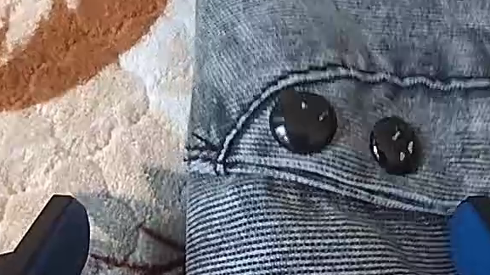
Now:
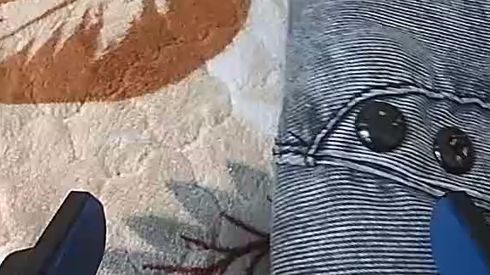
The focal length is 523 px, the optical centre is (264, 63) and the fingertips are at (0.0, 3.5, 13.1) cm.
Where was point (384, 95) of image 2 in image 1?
[306, 81]
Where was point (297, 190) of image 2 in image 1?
[207, 204]
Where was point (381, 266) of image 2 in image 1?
out of view
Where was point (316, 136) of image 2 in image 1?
[225, 138]
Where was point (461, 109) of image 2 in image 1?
[403, 94]
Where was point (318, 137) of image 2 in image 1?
[228, 138]
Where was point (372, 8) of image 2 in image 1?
out of view
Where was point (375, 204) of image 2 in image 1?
[300, 218]
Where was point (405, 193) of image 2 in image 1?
[336, 203]
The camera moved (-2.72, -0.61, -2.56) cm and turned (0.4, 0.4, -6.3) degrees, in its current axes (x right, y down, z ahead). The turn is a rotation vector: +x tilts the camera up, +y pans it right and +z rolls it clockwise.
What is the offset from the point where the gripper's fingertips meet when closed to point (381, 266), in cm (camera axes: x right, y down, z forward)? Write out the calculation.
In image 1: out of view, so can't triangulate
Depth by eye ≈ 12.2 cm
Right of the camera ≈ 2.9 cm
Down from the camera ≈ 5.1 cm
Offset = (right, down, depth) - fingertips = (2.9, 5.1, 12.2) - (0.0, 3.5, 13.1) = (2.9, 1.6, -0.9) cm
Between the fingers? maybe
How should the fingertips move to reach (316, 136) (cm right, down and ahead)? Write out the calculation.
In image 1: (225, 138)
Lens distortion: small
Corrected for the turn = (225, 138) rotated by (-0.4, -0.4, 6.3) degrees = (213, 137)
Shift in x = 213 - 316 = -103 px
Pixels from centre = 213 - 264 = -51 px
Depth = (focal length × move right - pixels from centre × move ahead) / shift = (523 × (-2.72) - (-51) × (-2.56)) / (-103) = (-1422.56 - 130.56) / (-103) = -1553.12 / (-103) = 15.1 cm
Right of the camera = (x - centre x) × depth / focal length = (316 - 264) × 15.1 / 523 = 1.5 cm
Down from the camera = (y - centre y) × depth / focal length = (136 - 63) × 15.1 / 523 = 2.1 cm
Offset = (right, down, depth) - fingertips = (1.5, 2.1, 15.1) - (0.0, 3.5, 13.1) = (1.5, -1.4, 2.0) cm
Between the fingers? no
